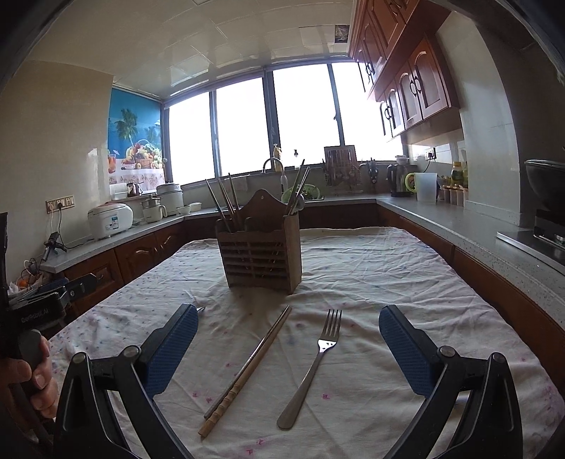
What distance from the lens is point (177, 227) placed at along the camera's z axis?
151.7 centimetres

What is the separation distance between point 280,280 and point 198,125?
8.021 feet

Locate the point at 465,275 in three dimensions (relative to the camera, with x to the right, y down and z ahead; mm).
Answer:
(417, 79, 379)

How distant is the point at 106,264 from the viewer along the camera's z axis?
0.859 m

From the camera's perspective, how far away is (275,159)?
5.668ft

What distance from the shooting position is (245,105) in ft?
6.506

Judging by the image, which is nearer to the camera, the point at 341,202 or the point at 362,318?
the point at 362,318

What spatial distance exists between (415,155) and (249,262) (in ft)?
6.511

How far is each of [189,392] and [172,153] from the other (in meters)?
2.730

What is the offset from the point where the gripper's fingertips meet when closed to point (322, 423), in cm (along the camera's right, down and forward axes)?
(2.9, 12.0, 0.8)

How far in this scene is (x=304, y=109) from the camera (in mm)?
1901

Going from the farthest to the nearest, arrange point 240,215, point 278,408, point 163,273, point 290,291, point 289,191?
1. point 289,191
2. point 163,273
3. point 240,215
4. point 290,291
5. point 278,408

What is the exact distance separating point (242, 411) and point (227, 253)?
30.0 cm

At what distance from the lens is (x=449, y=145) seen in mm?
1039

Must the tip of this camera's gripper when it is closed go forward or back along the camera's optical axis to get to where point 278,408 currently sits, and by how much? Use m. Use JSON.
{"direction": "forward", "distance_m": 0.030}

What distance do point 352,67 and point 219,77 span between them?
148.4 cm

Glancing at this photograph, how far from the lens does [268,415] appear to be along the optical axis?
0.152 meters

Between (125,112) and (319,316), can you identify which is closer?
(319,316)

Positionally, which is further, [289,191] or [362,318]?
[289,191]

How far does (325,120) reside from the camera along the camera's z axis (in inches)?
74.68

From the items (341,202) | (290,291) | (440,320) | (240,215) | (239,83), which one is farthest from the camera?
(239,83)

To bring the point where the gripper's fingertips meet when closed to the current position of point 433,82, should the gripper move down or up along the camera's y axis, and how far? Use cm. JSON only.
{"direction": "up", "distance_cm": 81.9}

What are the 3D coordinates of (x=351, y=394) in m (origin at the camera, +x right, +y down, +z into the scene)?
(0.061, 0.145, 0.164)

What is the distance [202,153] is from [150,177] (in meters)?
0.650

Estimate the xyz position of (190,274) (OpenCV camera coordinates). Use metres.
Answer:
(-0.246, 0.083, 0.510)

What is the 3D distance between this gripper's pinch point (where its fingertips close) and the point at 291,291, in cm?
26.1

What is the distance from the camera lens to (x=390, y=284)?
0.357 m
